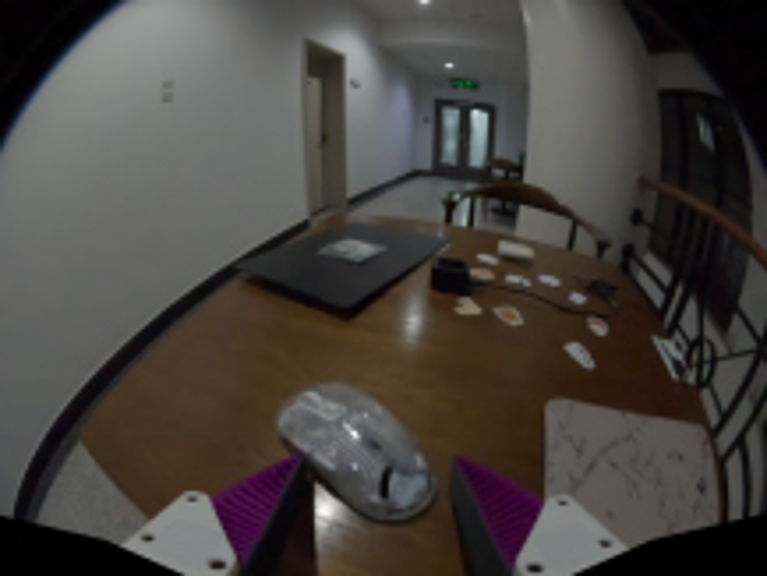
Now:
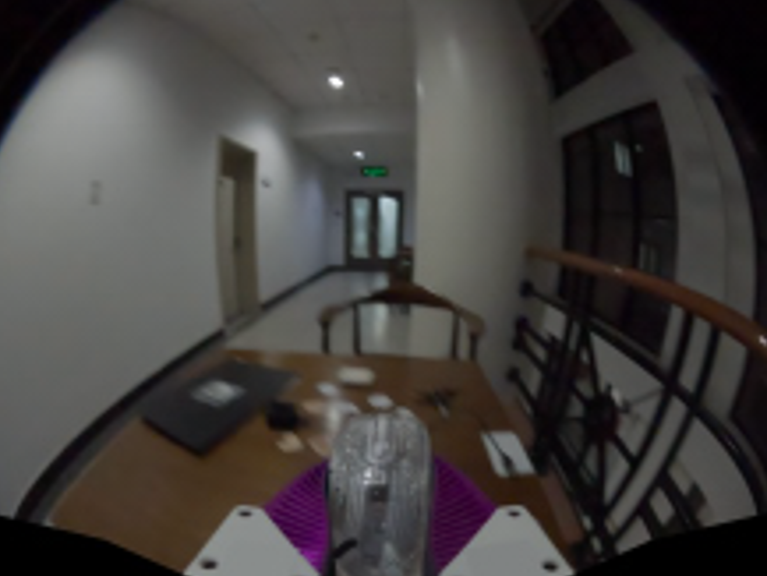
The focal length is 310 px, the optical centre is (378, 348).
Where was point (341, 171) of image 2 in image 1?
[430, 80]
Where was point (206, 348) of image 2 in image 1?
[290, 240]
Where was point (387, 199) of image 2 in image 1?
[478, 112]
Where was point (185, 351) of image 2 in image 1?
[268, 242]
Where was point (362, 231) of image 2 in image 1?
[451, 140]
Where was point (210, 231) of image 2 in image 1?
[297, 125]
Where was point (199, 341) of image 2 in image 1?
[283, 232]
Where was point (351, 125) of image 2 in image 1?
[442, 38]
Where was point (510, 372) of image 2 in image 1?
hidden
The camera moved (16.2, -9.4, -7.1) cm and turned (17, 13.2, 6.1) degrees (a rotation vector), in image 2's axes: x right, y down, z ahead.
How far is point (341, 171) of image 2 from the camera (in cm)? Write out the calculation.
In image 1: (430, 80)
Lens distortion: too large to triangulate
Estimated depth ≈ 615.1 cm
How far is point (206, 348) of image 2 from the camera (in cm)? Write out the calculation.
In image 1: (290, 240)
Lens distortion: too large to triangulate
Estimated depth ≈ 275.0 cm
